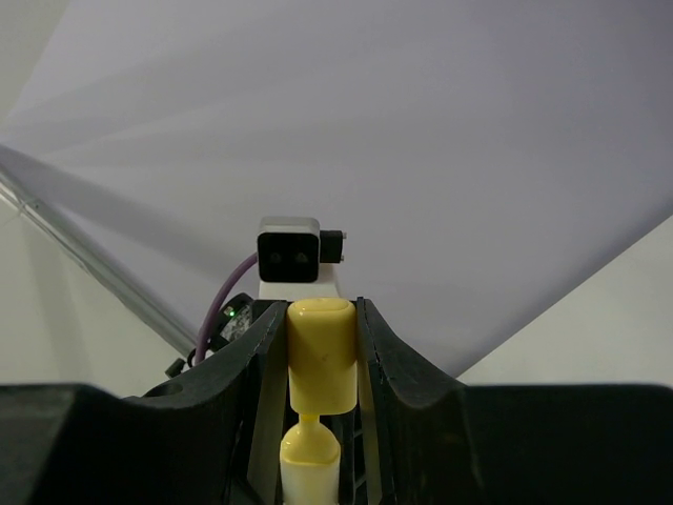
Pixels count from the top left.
[request] What's the z-distance of the spot at pixel (412, 188) from the camera? I need it in cm. Tell me briefly.
[reply] I'd estimate 68.5 cm.
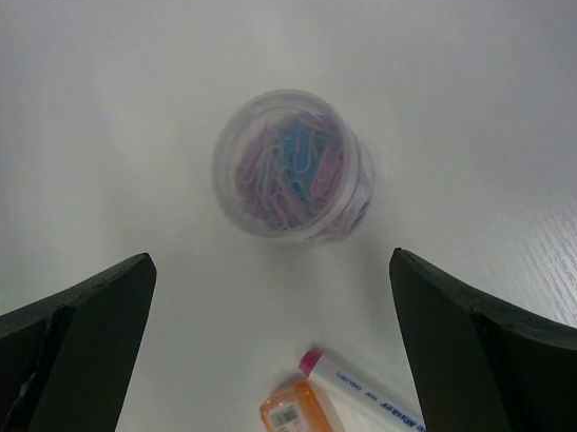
[request] What's the z-distance of the spot at pixel (228, 40) from the camera? I need it in cm. Tell me briefly.
[reply] I'd estimate 22.6 cm.
